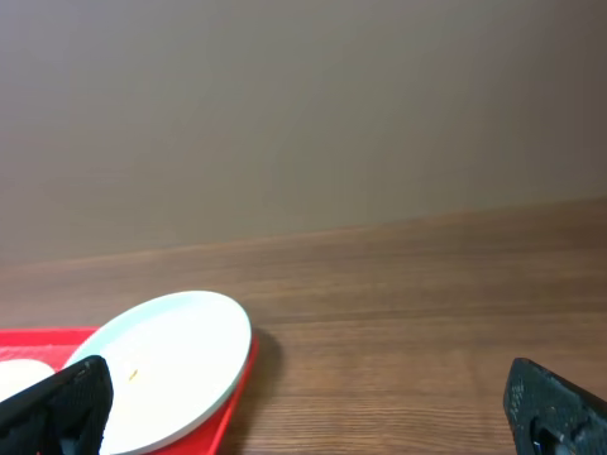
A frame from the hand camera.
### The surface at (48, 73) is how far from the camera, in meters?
~0.589 m.

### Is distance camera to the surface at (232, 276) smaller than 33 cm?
No.

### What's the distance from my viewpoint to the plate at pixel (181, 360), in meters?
~0.393 m.

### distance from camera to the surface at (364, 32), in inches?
~20.6 in.

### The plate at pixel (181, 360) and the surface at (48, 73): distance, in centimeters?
~47.1 cm.

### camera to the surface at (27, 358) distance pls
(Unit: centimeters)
~46.2 cm.

